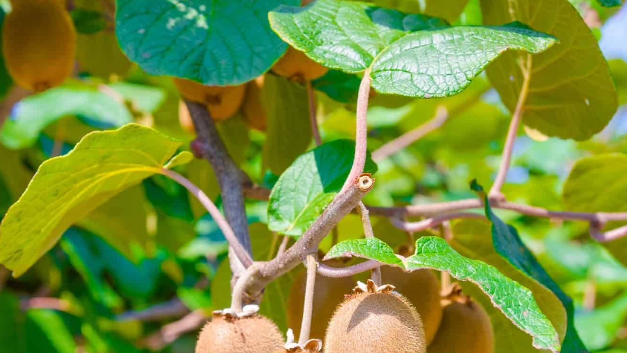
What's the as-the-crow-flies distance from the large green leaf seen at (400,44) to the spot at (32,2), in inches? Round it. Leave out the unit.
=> 12
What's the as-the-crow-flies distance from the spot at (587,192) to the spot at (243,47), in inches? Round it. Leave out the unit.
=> 11
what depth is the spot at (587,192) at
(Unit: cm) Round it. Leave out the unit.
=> 86
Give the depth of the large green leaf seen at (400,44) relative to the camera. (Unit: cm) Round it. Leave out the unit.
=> 63
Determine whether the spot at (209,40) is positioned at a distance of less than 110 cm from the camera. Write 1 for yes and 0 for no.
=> 1
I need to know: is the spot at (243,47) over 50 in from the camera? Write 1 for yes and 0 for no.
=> 0
